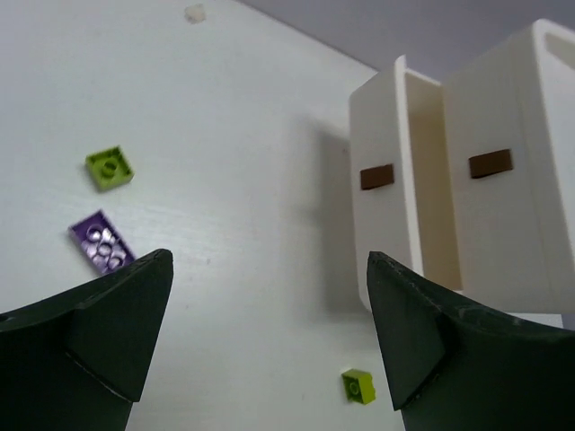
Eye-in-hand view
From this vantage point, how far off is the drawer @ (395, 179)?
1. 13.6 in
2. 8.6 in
1.
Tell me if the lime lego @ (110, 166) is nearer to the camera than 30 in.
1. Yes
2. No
1.
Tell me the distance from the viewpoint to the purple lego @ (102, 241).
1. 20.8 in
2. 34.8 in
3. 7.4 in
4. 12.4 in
4.
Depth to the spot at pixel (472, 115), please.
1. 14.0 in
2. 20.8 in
1.
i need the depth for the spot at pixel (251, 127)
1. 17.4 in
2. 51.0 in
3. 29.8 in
1.
